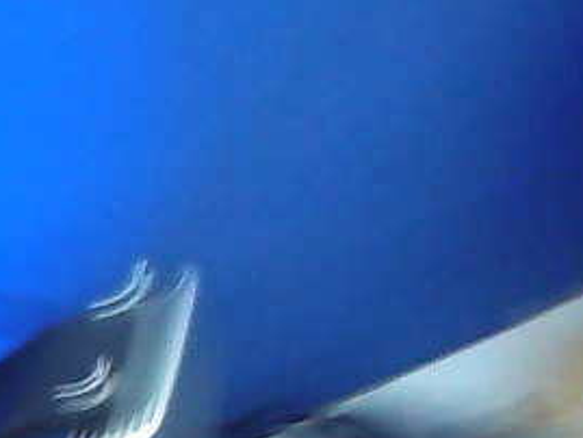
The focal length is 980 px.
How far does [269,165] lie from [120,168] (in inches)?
3.57

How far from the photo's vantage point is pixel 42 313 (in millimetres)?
539

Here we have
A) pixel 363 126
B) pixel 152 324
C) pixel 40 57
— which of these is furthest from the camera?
pixel 363 126

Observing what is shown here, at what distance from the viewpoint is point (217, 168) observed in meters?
0.540

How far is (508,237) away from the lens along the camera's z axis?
691 mm

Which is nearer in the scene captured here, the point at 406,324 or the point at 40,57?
the point at 40,57

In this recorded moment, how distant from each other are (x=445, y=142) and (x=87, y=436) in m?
0.429

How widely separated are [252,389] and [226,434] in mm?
36

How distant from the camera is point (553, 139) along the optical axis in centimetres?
65.4

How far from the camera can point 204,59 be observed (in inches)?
19.53

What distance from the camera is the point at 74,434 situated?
21.4 centimetres

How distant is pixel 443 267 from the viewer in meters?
0.678

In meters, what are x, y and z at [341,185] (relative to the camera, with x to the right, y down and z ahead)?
(0.029, -0.020, 0.591)

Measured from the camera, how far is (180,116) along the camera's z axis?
50.9 centimetres

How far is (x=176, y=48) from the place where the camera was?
19.08 inches

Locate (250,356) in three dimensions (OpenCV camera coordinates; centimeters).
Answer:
(-2.7, 9.0, 64.1)

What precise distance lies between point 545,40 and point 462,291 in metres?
0.189

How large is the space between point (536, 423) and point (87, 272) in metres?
0.301

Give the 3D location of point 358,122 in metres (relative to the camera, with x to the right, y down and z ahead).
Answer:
(0.038, -0.055, 0.569)

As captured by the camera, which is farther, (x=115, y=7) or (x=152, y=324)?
(x=115, y=7)

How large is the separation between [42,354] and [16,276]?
0.302 metres

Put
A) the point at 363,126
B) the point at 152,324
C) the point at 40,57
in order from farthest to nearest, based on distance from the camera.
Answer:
the point at 363,126 → the point at 40,57 → the point at 152,324
